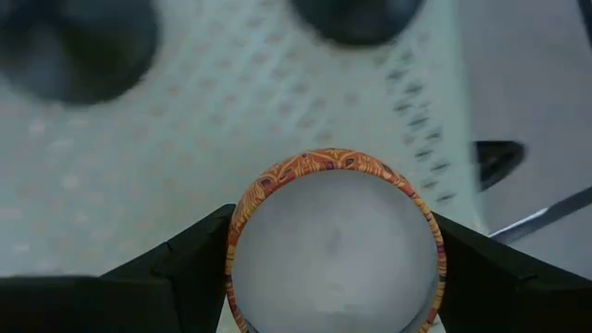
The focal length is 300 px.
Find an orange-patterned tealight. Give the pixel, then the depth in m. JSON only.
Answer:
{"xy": [333, 242], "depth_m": 0.082}

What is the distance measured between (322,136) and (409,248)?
0.240 feet

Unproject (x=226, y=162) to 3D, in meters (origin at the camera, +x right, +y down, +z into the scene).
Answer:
(-0.032, -0.002, 0.137)

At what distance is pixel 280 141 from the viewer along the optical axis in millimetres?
140

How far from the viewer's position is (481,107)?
1.119 ft

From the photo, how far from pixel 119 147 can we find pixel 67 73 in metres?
0.033

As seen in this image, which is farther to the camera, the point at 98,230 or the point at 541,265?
the point at 98,230

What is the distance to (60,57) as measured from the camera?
113 millimetres

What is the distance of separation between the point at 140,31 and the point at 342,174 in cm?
10.2

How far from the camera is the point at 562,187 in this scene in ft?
1.121

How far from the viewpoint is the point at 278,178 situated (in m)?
0.077

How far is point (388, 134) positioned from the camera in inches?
5.77

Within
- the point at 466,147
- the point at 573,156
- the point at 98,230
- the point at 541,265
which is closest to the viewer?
the point at 541,265

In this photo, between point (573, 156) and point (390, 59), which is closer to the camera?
point (390, 59)

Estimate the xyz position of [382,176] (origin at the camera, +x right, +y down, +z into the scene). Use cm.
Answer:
(2.2, 0.2, 7.7)

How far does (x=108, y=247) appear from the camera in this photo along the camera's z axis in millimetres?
131

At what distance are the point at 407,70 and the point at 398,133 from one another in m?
0.031

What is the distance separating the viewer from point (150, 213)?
0.436 ft
